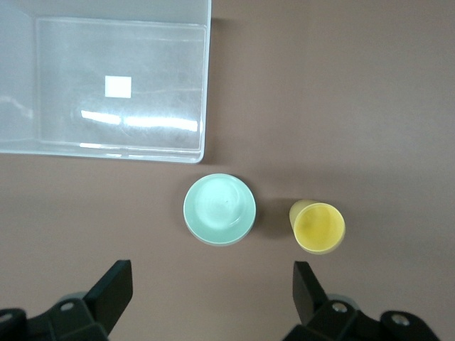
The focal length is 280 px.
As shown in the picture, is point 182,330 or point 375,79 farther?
point 182,330

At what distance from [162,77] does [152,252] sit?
1.028 ft

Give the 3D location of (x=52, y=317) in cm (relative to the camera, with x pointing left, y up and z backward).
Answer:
(6.4, -5.2, -9.9)

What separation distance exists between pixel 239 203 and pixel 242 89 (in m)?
0.198

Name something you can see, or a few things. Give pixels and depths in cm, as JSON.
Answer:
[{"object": "cup", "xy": [318, 227], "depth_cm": 48.0}, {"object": "bowl", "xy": [219, 208], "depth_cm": 49.5}, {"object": "box", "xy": [164, 78], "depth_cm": 47.3}]

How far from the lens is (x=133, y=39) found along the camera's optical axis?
46.7cm

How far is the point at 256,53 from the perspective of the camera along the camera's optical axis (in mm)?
469

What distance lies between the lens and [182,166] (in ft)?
1.603

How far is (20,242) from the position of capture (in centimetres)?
50.0

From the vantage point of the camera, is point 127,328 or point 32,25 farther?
point 127,328

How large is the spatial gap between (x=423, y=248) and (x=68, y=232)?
651 mm

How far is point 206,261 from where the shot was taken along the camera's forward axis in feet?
1.655

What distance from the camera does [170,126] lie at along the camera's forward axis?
1.580ft

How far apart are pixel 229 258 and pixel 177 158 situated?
0.209 metres

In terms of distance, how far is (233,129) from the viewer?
482 millimetres

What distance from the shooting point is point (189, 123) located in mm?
481

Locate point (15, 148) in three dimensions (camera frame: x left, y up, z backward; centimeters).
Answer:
(32.7, 3.8, -41.7)
